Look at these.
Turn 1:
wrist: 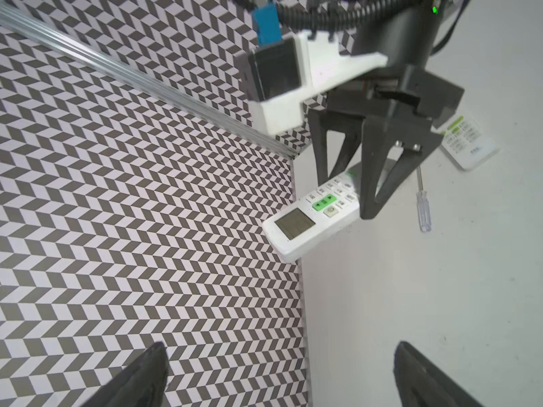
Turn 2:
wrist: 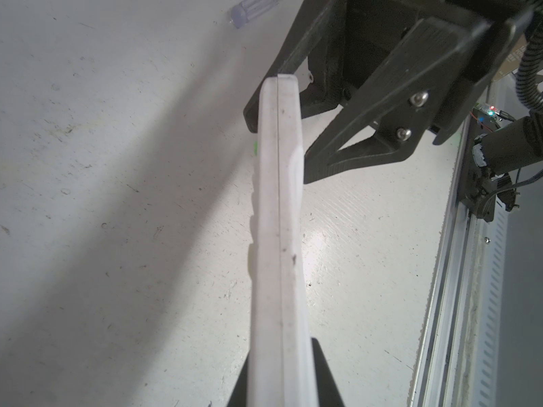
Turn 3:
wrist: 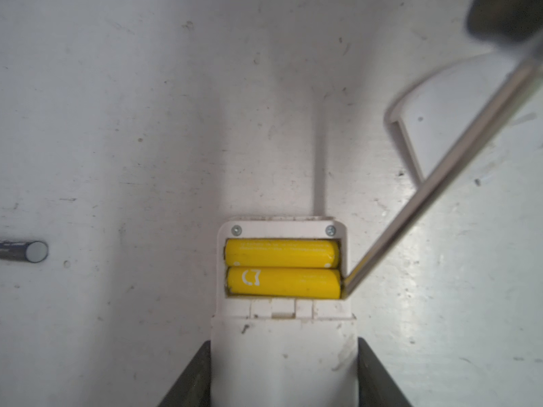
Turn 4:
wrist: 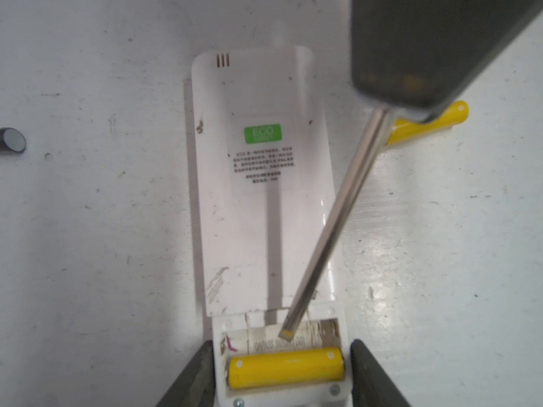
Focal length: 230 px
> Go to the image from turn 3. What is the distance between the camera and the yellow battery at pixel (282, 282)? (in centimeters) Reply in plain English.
From the lens, the yellow battery at pixel (282, 282) is about 8 cm away.
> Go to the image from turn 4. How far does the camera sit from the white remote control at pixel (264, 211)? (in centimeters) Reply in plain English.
From the lens, the white remote control at pixel (264, 211) is about 9 cm away.
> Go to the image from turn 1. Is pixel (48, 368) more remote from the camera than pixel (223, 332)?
No.
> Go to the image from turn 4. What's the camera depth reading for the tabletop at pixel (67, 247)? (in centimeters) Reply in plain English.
The z-distance from the camera to the tabletop at pixel (67, 247) is 10 cm.
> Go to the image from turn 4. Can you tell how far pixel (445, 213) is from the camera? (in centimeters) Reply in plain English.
The z-distance from the camera to pixel (445, 213) is 11 cm.
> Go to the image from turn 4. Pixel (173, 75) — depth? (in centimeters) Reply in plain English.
Seen from the camera, pixel (173, 75) lies at a depth of 12 cm.
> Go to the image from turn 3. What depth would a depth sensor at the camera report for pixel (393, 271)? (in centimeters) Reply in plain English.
Relative to the camera, pixel (393, 271) sits at a depth of 9 cm.
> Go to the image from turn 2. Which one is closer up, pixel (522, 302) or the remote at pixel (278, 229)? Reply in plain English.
For pixel (522, 302) versus the remote at pixel (278, 229), closer to the camera is the remote at pixel (278, 229).
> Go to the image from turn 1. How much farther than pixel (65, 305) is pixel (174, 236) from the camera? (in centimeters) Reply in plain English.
The offset in depth of pixel (174, 236) relative to pixel (65, 305) is 15 cm.
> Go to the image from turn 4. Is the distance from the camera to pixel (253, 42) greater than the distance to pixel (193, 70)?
Yes.
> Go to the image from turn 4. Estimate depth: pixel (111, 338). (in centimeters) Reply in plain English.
The range from the camera to pixel (111, 338) is 10 cm.
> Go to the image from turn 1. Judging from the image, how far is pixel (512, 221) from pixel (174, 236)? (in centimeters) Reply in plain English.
As the crow flies, pixel (512, 221) to pixel (174, 236) is 63 cm.
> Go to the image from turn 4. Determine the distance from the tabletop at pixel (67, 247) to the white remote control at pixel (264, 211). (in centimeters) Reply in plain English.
The estimated distance from the white remote control at pixel (264, 211) to the tabletop at pixel (67, 247) is 9 cm.
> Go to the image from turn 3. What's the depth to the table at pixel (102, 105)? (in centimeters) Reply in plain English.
The table at pixel (102, 105) appears at a camera distance of 12 cm.
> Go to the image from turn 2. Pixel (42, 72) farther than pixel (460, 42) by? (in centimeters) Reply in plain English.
Relative to pixel (460, 42), pixel (42, 72) is further back by 8 cm.
